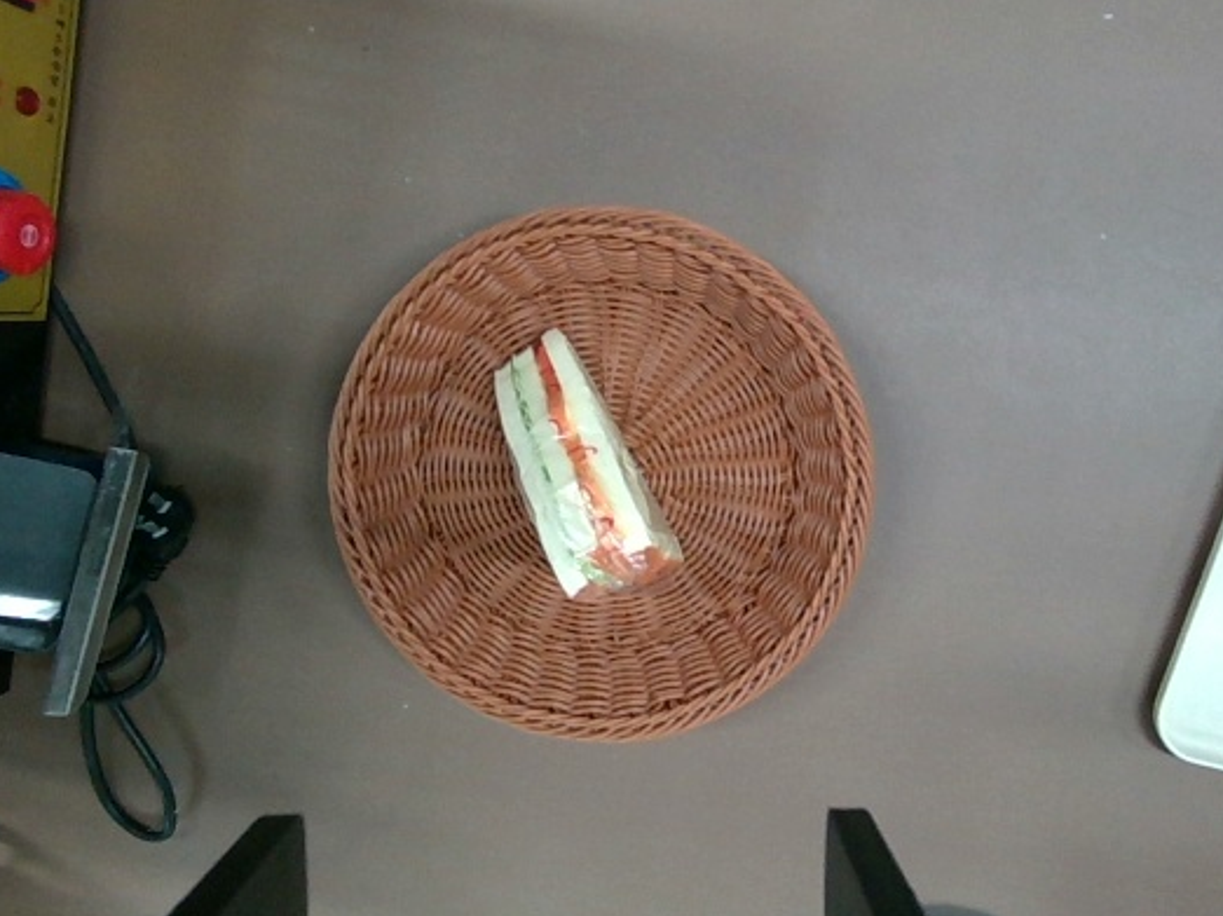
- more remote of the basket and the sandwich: The basket
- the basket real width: 290 mm
